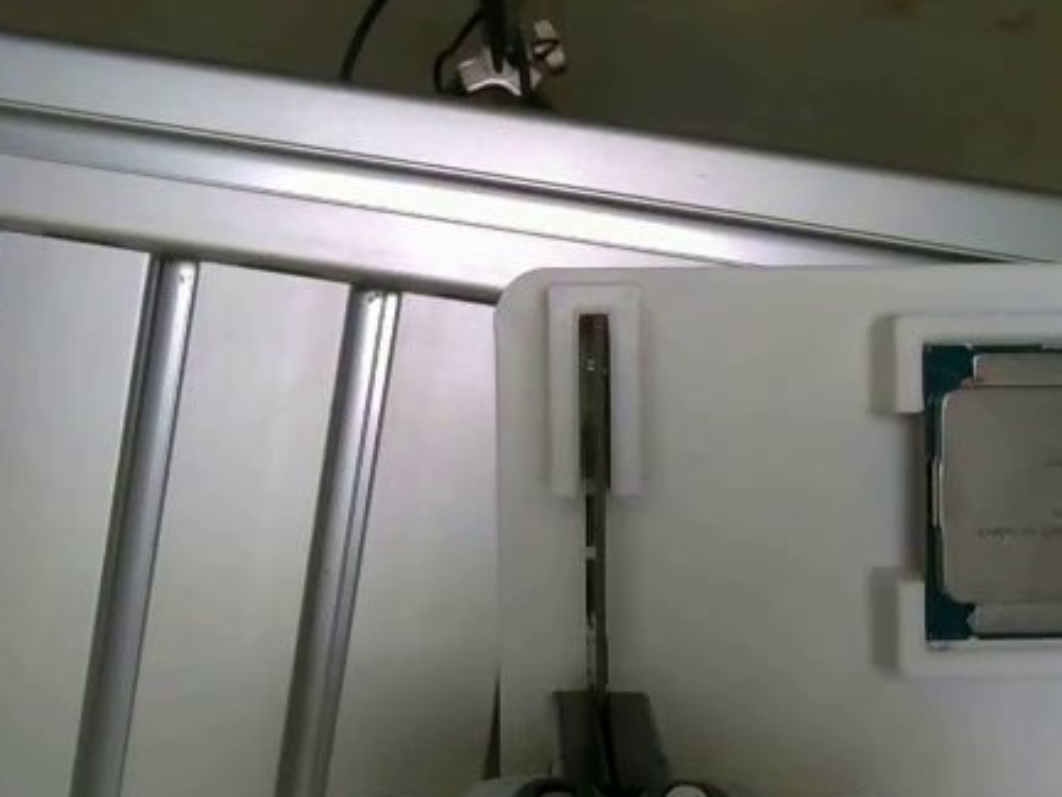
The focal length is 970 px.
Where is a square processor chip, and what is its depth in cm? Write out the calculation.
Location: (1053, 535)
Edge pixels: (1050, 347), (1054, 637)
Apparent size = √((1054 − 1050)² + (637 − 347)²) = 290 px
Real size ≈ 5.1 cm
Depth = focal length × real size / apparent size = 970 × 5.1 / 290 = 17.1 cm
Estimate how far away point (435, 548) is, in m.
0.19
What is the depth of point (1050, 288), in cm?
17.9
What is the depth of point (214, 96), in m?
0.19
